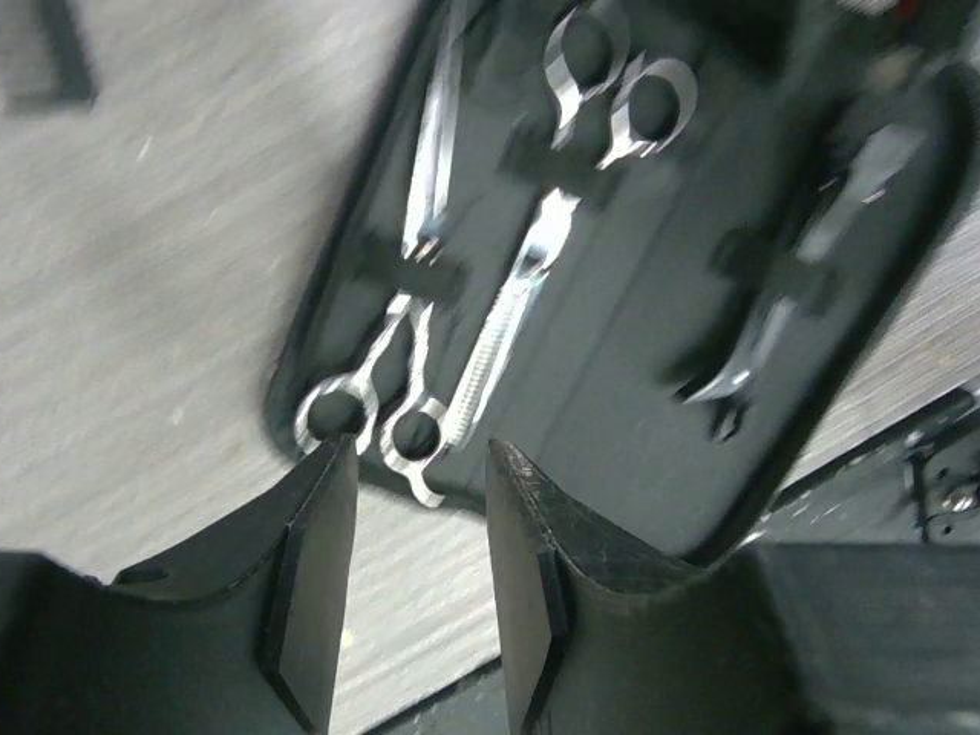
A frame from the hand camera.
Quick check: fingertips to the blurred comb @ <35, 54>, along the approach axis, how far?

94 millimetres

how much to nudge the hand left or right for the blurred comb @ <35, 54>

Left by 101 millimetres

Does the hair clip @ <769, 307> sit on the left-hand side of the gripper in this picture?

Nope

please estimate depth for the hair clip @ <769, 307>

234 millimetres

